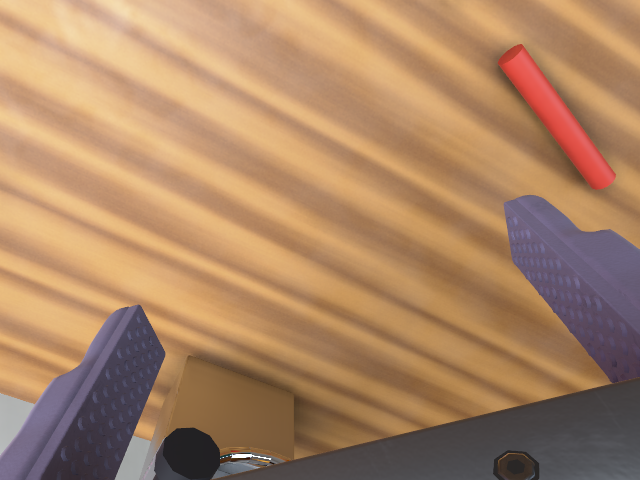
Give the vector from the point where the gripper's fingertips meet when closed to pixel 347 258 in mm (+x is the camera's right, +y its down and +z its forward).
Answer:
(20, 2, 241)

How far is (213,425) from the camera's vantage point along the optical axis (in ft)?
1.23

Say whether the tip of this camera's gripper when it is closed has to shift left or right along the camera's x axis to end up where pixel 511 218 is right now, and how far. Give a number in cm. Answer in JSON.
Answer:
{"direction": "right", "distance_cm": 5.0}

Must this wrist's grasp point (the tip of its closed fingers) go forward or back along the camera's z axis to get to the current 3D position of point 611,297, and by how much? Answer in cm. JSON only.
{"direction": "back", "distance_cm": 5.8}

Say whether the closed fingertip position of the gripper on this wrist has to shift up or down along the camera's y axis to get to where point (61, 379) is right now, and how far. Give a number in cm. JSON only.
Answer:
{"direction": "down", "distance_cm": 2.2}

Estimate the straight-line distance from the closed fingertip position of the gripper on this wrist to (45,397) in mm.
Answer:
78

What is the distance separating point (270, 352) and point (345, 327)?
0.07 m

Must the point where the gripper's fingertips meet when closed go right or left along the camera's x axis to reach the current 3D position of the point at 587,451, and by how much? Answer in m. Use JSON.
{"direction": "right", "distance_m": 0.027}

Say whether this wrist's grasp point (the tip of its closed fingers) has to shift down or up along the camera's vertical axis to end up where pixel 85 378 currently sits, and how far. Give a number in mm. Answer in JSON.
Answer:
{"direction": "down", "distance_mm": 21}

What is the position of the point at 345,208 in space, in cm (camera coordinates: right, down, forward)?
(1.9, -2.3, 37.5)

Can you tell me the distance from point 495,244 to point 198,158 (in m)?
0.23

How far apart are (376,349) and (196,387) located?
5.96 inches

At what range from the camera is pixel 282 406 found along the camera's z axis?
427mm

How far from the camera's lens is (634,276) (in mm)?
96

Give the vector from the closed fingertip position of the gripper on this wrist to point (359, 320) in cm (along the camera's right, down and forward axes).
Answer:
(3.1, 5.4, 26.7)

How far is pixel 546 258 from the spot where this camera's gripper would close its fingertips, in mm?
63

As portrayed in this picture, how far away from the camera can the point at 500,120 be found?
13.86 inches

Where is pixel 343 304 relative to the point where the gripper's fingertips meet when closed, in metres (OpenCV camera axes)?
(0.018, 0.040, 0.259)

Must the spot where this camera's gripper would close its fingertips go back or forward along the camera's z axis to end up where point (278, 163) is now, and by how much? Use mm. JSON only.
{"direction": "forward", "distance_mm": 205}

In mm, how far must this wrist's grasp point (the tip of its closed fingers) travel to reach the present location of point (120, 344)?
59
